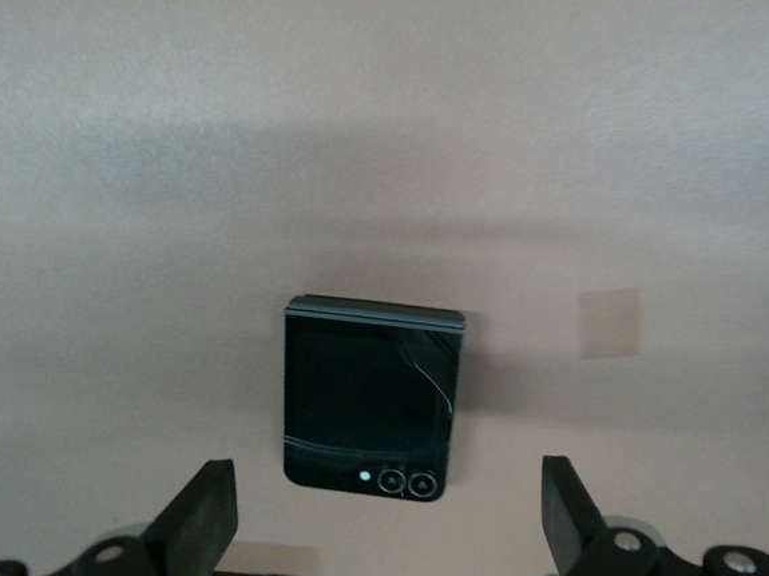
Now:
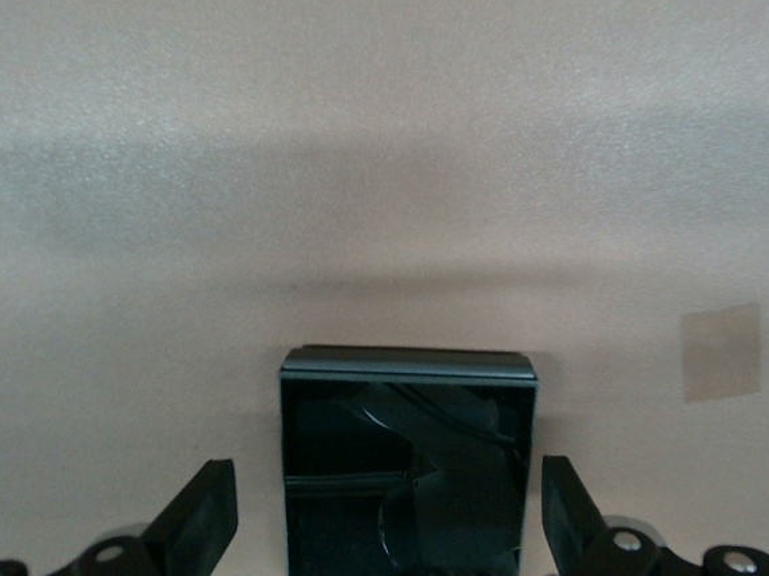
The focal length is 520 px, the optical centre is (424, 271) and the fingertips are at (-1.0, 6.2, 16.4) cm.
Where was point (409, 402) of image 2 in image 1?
[376, 338]
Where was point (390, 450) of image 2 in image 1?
[360, 371]
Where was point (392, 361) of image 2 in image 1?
[368, 309]
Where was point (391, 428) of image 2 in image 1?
[362, 355]
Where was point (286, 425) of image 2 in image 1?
[288, 348]
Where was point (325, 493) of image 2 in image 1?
[312, 402]
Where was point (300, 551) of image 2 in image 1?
[292, 443]
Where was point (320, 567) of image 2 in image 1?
[306, 454]
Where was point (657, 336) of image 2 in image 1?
[561, 307]
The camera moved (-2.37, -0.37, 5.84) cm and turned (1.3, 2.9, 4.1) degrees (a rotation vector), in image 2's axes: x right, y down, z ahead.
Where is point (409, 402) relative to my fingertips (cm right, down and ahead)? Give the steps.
In image 1: (376, 338)
Lens distortion: small
Corrected for the turn = (376, 338) rotated by (-1.3, -2.9, -4.1) degrees = (355, 355)
Disparity in x = 355 − 409 = -54 px
Pixels from centre = 355 − 424 = -69 px
Depth = (focal length × move right − pixels from centre × move ahead) / disparity = (520 × (-2.37) − (-69) × 5.84) / (-54) = (-1232.4 − (-402.96)) / (-54) = -829.44 / (-54) = 15.4 cm
Right of the camera = (x − centre x) × depth / focal length = (409 − 424) × 15.4 / 520 = -0.4 cm
Down from the camera = (y − centre y) × depth / focal length = (402 − 271) × 15.4 / 520 = 3.9 cm
Offset = (right, down, depth) − fingertips = (-0.4, 3.9, 15.4) − (-1.0, 6.2, 16.4) = (0.6, -2.3, -1.0) cm
If I closed now, would that point be between the fingertips? no
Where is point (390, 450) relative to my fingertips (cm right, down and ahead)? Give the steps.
In image 1: (360, 371)
Lens distortion: small
Corrected for the turn = (360, 371) rotated by (-1.3, -2.9, -4.1) degrees = (341, 389)
Disparity in y = 389 − 450 = -61 px
Pixels from centre = 389 − 271 = 118 px
Depth = (focal length × move down − pixels from centre × move ahead) / disparity = (520 × (-0.37) − 118 × 5.84) / (-61) = (-192.4 − 689.12) / (-61) = -881.52 / (-61) = 14.5 cm
Right of the camera = (x − centre x) × depth / focal length = (390 − 424) × 14.5 / 520 = -0.9 cm
Down from the camera = (y − centre y) × depth / focal length = (450 − 271) × 14.5 / 520 = 5.0 cm
Offset = (right, down, depth) − fingertips = (-0.9, 5.0, 14.5) − (-1.0, 6.2, 16.4) = (0.1, -1.2, -1.9) cm
If I closed now, would that point be between the fingertips? maybe
